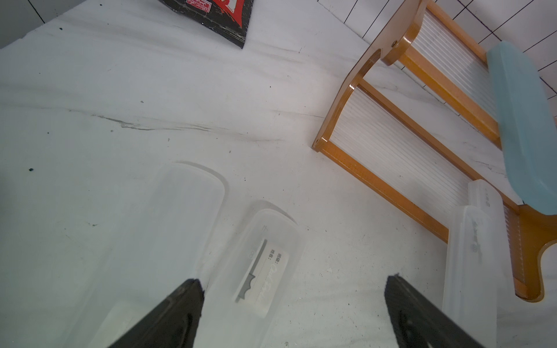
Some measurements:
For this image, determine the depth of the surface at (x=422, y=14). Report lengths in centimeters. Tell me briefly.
The depth of the surface at (x=422, y=14) is 18.9 cm.
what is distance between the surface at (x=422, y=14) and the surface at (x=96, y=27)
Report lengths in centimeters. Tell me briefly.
The distance separating the surface at (x=422, y=14) and the surface at (x=96, y=27) is roughly 37.4 cm.
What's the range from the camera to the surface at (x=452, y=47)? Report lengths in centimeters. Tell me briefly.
From the viewpoint of this photo, the surface at (x=452, y=47) is 24.6 cm away.
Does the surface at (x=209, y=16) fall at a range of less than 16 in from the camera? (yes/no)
Yes.
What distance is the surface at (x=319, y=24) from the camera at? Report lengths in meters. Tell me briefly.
The distance from the camera to the surface at (x=319, y=24) is 0.409 m.
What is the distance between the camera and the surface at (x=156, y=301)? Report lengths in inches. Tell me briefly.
The z-distance from the camera to the surface at (x=156, y=301) is 7.4 in.
